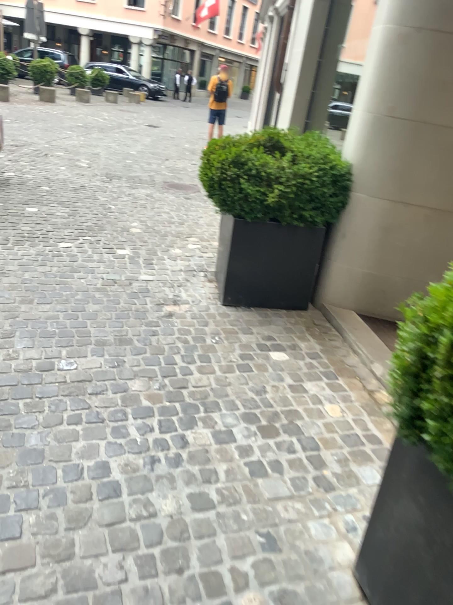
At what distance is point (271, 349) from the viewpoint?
9.39ft

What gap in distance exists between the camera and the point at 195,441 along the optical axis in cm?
203

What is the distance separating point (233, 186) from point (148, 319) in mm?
950

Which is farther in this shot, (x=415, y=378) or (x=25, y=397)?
(x=25, y=397)

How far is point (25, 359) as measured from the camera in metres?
2.43

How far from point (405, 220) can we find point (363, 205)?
0.27m

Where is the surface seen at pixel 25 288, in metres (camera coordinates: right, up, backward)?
(-1.27, 0.05, -3.19)

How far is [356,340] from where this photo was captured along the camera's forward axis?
3018 mm

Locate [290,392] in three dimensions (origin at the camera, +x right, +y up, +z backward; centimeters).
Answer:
(32, -47, -246)

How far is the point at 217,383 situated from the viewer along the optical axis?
2.47m

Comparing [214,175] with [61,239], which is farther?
[61,239]

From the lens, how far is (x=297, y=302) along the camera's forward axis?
340 centimetres

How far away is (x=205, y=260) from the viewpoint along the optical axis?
13.5 feet

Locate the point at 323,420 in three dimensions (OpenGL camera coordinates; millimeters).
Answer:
(442, -564, -2260)

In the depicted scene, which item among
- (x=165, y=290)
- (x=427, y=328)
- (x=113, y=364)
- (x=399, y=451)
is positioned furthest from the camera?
(x=165, y=290)

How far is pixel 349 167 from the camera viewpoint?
3117 millimetres

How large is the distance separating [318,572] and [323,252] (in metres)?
2.19

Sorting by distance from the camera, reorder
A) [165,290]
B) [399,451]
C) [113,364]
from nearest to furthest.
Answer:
1. [399,451]
2. [113,364]
3. [165,290]

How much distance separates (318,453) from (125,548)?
0.87 m

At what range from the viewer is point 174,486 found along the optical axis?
179 centimetres

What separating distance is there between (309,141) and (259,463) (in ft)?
6.80

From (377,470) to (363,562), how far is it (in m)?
0.48

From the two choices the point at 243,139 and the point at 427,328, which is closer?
the point at 427,328
